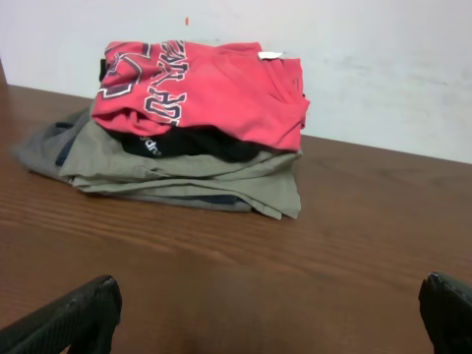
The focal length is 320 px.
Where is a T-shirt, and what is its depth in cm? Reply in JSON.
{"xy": [181, 84], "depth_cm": 36.5}
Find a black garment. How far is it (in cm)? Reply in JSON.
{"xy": [194, 141], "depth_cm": 36.5}
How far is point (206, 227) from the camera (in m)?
0.363
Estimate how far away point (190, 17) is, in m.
0.542
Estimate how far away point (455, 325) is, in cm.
8.0
